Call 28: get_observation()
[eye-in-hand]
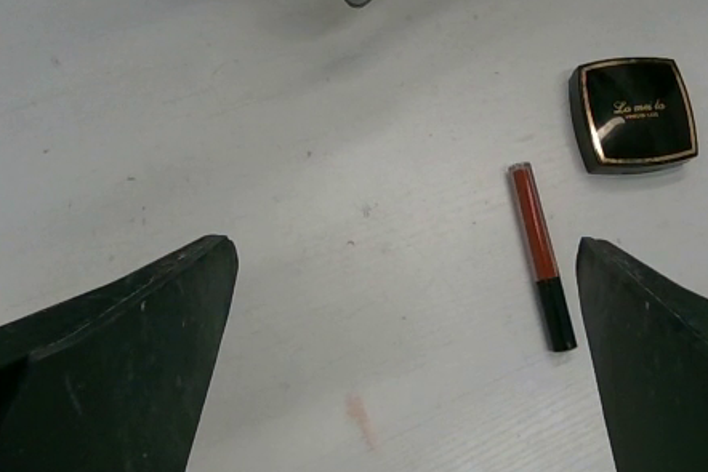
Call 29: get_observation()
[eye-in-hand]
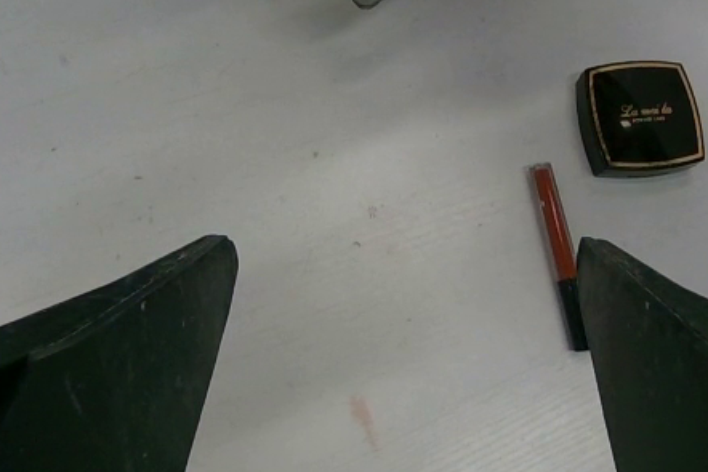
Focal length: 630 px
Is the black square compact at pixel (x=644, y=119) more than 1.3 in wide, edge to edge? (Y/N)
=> Y
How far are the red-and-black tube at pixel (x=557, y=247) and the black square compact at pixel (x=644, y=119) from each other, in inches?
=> 3.6
